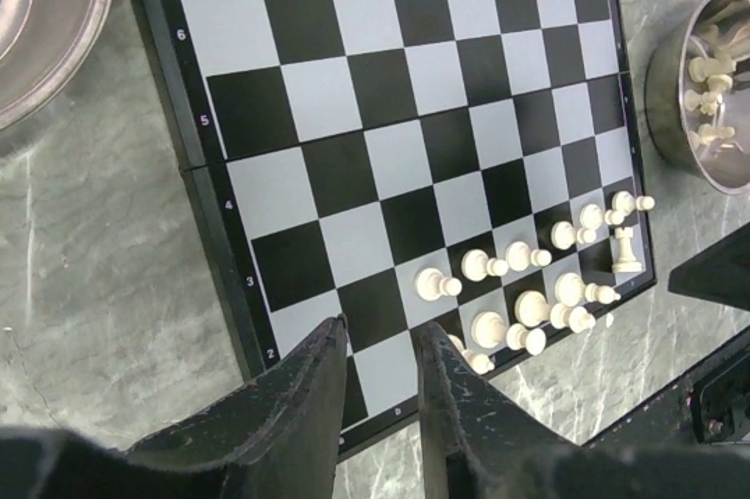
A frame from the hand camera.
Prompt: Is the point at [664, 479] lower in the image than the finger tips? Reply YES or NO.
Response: YES.

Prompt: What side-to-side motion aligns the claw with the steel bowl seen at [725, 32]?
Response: Right by 9.3 inches.

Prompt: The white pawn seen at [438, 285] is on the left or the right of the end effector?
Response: Right.

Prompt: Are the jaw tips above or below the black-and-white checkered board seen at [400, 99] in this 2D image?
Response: Below.

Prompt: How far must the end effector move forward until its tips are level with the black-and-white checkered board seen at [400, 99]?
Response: About 6.0 inches.

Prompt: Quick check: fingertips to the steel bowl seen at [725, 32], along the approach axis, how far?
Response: About 12.8 inches.

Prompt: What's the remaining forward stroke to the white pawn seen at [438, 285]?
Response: About 3.6 inches.

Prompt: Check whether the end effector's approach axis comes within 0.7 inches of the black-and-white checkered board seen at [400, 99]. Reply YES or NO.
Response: NO.

